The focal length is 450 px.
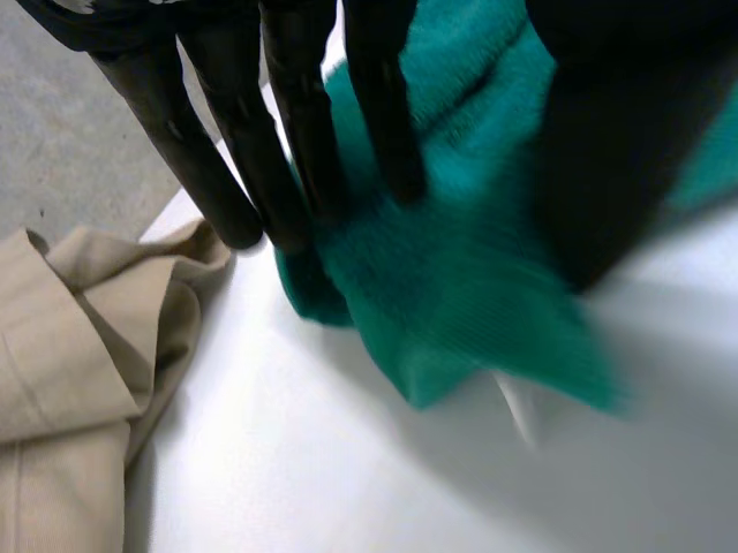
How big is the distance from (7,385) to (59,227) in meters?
0.426

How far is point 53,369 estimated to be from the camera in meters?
0.189

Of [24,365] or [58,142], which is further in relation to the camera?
[58,142]

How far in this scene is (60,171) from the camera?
521mm

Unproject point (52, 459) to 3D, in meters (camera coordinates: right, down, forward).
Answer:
(-0.136, 0.077, 0.192)

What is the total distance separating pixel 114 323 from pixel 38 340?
3.3cm

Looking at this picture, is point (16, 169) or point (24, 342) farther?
point (16, 169)

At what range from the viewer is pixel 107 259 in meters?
0.237

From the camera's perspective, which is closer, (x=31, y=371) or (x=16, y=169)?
(x=31, y=371)

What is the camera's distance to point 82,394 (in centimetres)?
19.1

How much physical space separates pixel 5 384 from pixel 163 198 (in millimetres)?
456

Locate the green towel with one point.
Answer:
(461, 289)

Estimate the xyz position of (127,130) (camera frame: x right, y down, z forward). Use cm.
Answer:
(-29.9, -18.5, 55.4)

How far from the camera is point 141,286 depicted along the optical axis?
234 millimetres

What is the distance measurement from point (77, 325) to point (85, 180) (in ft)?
1.377

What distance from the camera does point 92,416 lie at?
195 mm

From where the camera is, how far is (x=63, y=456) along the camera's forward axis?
194 mm

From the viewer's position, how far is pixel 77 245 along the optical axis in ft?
0.764
